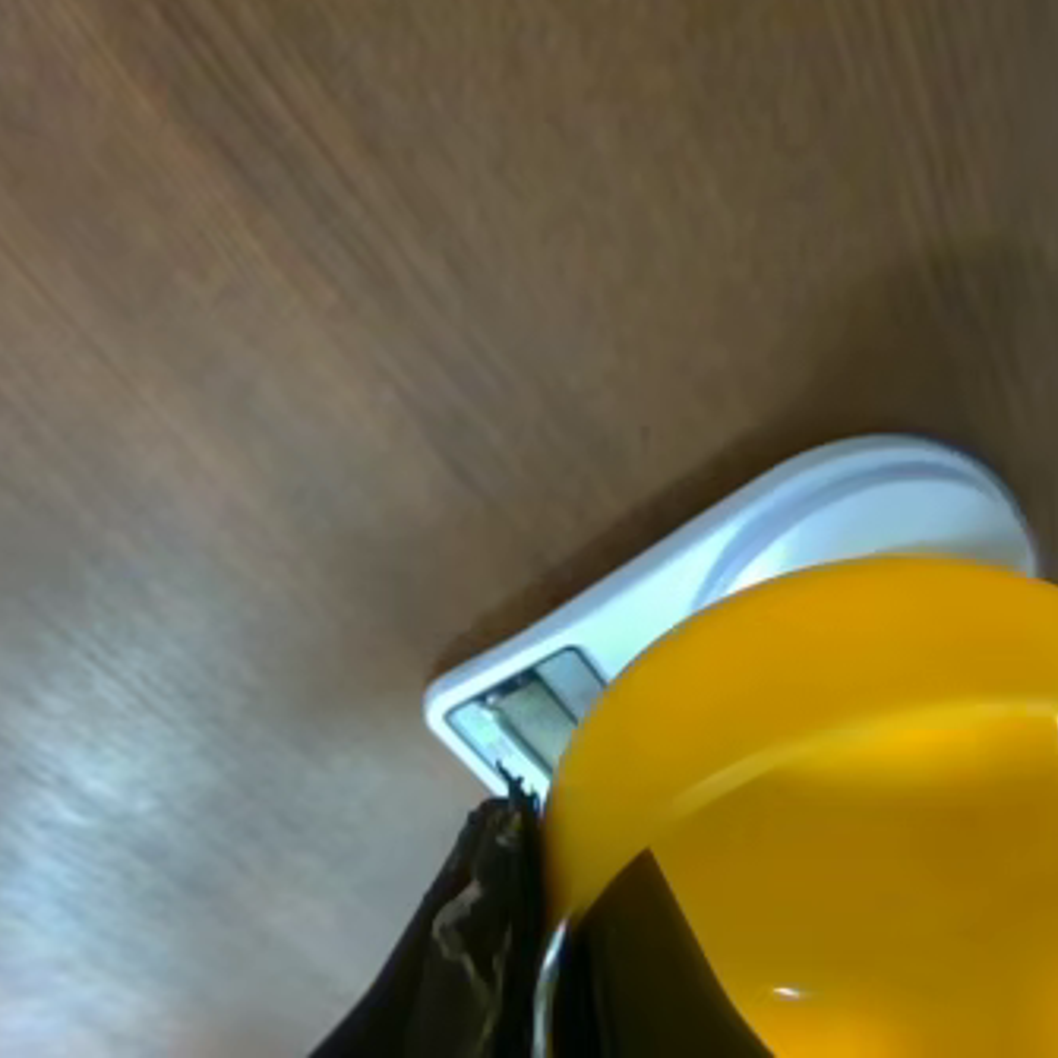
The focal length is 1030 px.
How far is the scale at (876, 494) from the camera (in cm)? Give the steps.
True span ≈ 22.0 cm
Opposite edges: (434, 730), (995, 478)
Span in pixels = sqrt((995 - 434)^2 + (730 - 478)^2) = 615 px
Distance = focal length * true span / span in pixels = 1030 * 22.0 / 615 = 36.8 cm
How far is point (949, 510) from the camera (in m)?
0.355
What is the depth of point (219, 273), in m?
0.288
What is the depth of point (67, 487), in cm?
30.4
